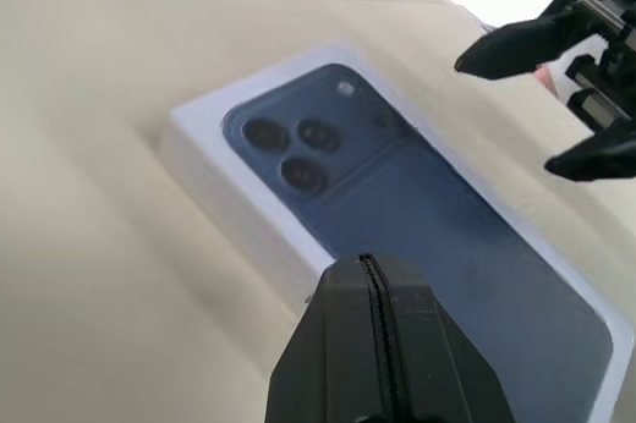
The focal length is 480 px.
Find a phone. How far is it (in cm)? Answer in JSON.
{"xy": [351, 169], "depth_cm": 17.8}
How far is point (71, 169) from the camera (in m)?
0.152
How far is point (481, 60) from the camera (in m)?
0.234
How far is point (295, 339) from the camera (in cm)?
7.3
